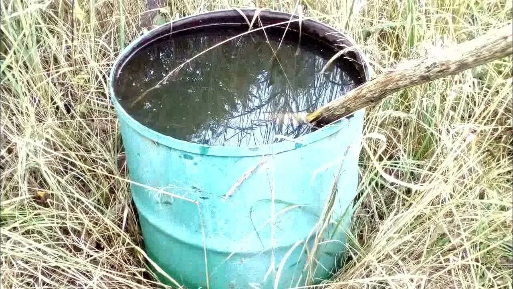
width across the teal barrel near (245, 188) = 1.9ft
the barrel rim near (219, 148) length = 1.9ft
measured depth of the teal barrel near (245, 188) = 5.7ft
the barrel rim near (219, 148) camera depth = 5.5ft
